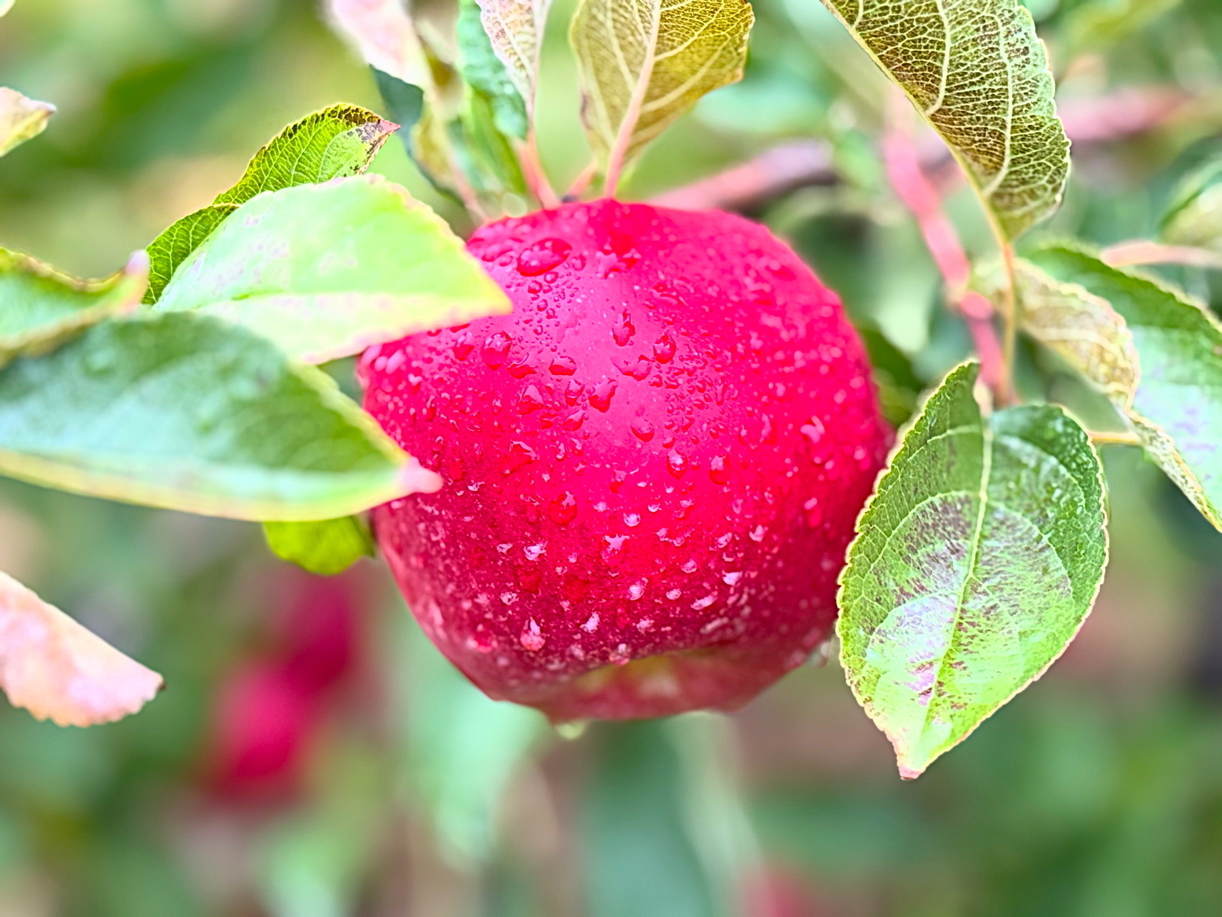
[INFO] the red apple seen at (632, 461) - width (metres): 0.076
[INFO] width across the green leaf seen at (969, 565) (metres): 0.034
